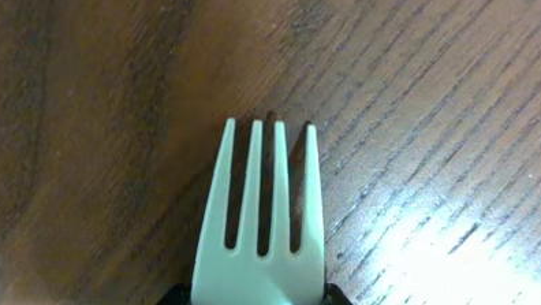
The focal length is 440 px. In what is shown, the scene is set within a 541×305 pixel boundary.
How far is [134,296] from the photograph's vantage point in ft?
0.31

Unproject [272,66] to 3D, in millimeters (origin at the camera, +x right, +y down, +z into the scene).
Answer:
(0, -16, 81)

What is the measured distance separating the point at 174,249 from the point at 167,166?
0.02m

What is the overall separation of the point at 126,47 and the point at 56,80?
0.01 metres

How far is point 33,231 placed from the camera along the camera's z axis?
0.09 metres

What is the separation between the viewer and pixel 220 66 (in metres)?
0.08

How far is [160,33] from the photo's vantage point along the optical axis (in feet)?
0.26

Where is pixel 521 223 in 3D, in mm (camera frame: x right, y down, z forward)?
(52, 15, 94)

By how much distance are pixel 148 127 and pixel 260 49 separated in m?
0.03

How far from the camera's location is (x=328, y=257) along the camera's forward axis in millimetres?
93

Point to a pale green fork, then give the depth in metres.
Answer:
[258, 292], 0.085 metres

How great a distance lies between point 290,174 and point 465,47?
4.0 cm

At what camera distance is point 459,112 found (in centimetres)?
8.6

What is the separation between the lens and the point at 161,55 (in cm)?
7.9

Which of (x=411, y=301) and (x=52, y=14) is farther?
(x=411, y=301)

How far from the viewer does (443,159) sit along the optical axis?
0.09m
